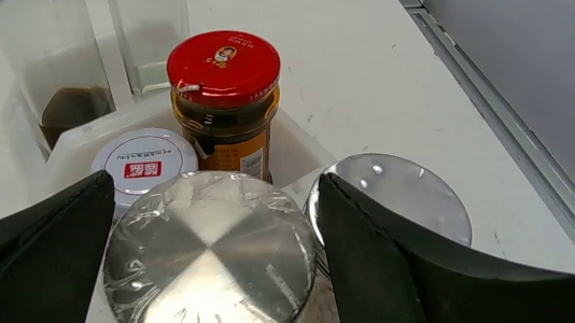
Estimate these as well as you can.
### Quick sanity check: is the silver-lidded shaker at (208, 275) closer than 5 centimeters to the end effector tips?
yes

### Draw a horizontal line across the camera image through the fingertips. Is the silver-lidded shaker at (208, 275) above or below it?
below

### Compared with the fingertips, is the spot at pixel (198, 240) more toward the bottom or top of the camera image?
bottom

